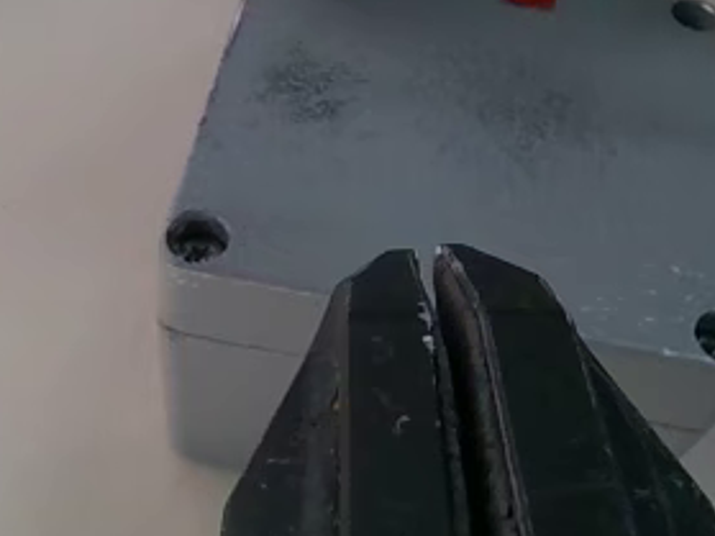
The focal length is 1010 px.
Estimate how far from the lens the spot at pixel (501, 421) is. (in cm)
The distance between the lens and the spot at pixel (501, 421) is 6.7 cm.
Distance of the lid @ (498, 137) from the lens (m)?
In camera coordinates, the lid @ (498, 137) has a depth of 0.138 m.
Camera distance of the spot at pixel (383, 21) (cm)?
The spot at pixel (383, 21) sits 14.5 cm from the camera.
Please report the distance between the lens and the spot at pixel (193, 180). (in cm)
From where the picture was taken, the spot at pixel (193, 180) is about 12.7 cm away.
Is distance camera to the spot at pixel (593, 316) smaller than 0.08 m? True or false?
false
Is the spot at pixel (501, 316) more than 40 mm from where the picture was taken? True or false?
true
